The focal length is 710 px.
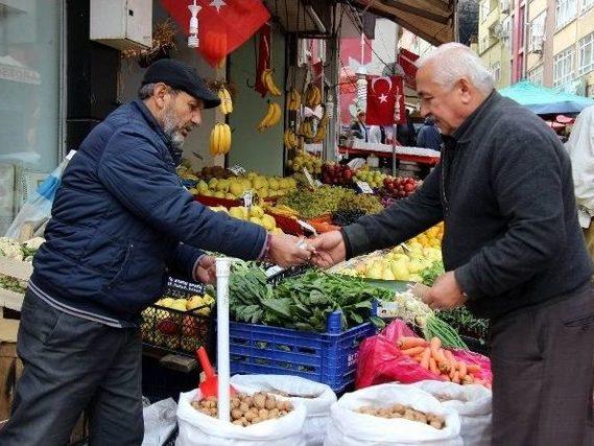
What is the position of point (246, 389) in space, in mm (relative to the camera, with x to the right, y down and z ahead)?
(-233, 773, 3327)

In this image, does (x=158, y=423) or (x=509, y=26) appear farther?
(x=509, y=26)

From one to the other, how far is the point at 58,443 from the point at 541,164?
2213 mm

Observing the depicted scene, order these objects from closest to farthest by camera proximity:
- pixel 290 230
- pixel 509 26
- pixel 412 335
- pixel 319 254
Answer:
pixel 319 254, pixel 412 335, pixel 290 230, pixel 509 26

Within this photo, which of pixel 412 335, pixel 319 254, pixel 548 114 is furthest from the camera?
pixel 548 114

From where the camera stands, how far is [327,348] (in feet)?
11.9

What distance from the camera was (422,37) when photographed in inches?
524

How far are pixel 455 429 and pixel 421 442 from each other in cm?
19

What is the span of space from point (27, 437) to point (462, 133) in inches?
83.5

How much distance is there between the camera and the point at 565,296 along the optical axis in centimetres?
271

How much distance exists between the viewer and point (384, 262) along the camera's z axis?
20.8 ft

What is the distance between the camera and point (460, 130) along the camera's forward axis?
2774mm

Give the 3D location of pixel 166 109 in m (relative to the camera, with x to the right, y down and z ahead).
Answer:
(-0.56, -0.49, 3.04)

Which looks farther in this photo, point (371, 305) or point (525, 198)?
point (371, 305)

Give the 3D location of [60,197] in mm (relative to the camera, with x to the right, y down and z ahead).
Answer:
(-982, -104, 2955)

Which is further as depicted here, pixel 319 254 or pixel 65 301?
pixel 319 254

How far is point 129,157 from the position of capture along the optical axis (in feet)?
9.20

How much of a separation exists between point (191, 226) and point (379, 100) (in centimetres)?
1086

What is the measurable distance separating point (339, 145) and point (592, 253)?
39.5ft

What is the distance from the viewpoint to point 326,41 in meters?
16.6

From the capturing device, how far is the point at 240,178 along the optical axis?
349 inches

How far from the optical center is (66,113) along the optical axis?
221 inches

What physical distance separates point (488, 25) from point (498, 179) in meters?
58.8
